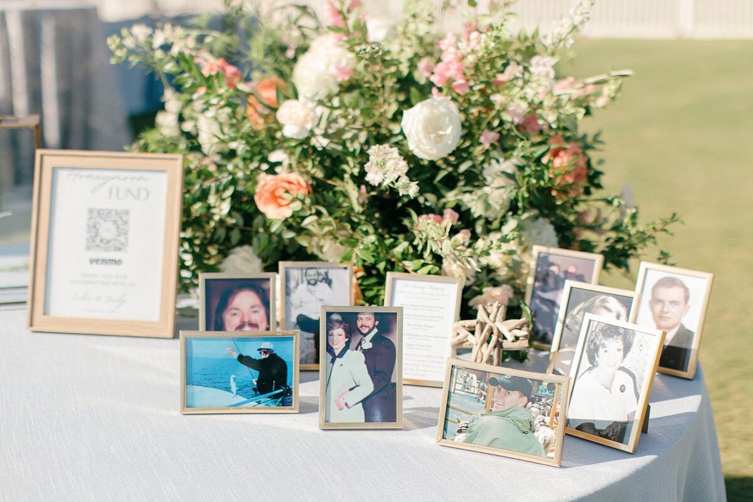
need width of the framed photo of man with mustache near (237, 302)
I need it in m.
0.12 m
What's the physical length of the photo of man fishing in boat near (240, 372) (m)?
0.16 m
Tell me the distance from the viewpoint to the photo of man fishing in boat near (240, 372). I need it in m.
1.59 m
How long would a straight line from the photo of man in green hoodie near (507, 418) to the framed photo of man with mustache near (237, 302) be (m)?
0.48 m
